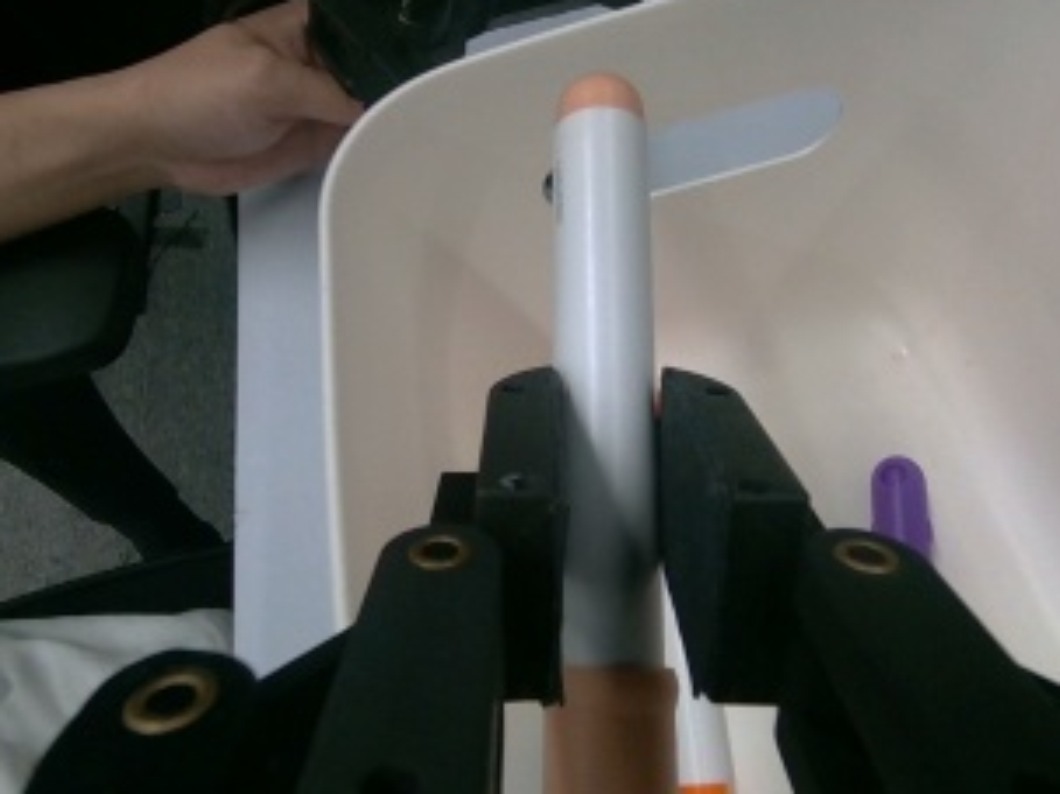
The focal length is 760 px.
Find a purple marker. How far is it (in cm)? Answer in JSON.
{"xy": [897, 498], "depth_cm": 23.2}
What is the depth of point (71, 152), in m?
0.297
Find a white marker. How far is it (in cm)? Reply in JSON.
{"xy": [599, 323], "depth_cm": 11.0}
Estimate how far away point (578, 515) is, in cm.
9.8
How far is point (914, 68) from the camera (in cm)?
19.3
